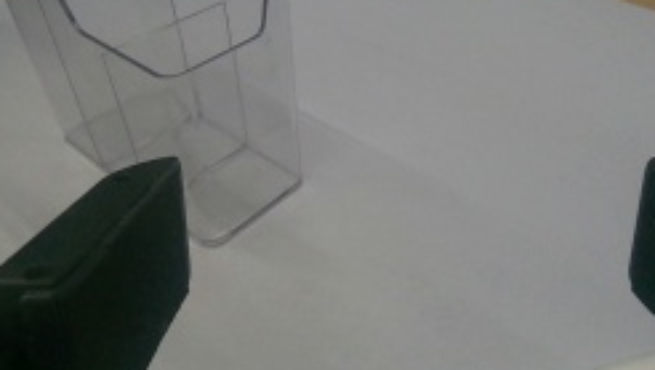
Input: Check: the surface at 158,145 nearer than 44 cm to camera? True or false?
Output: True.
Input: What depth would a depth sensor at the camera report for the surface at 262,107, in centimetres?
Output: Roughly 23.3 cm.
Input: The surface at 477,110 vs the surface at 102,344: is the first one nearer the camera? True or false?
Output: False.
